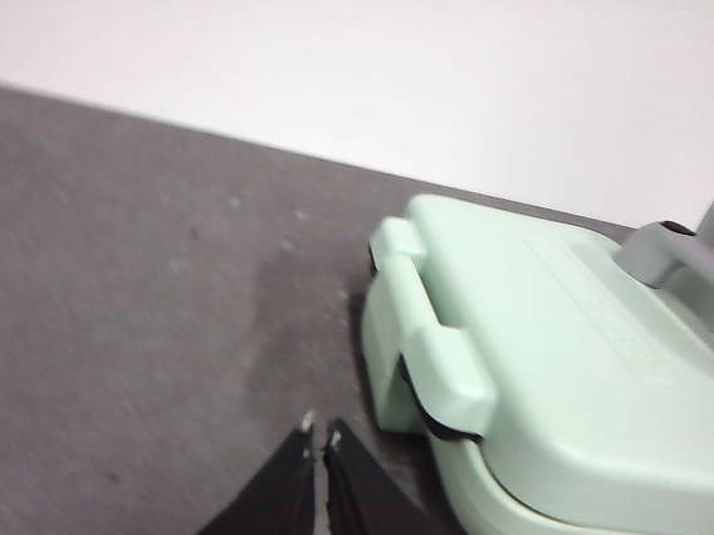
In which lateral direction, left or right, does the lid sit relative to the gripper?
Answer:
I'm going with right.
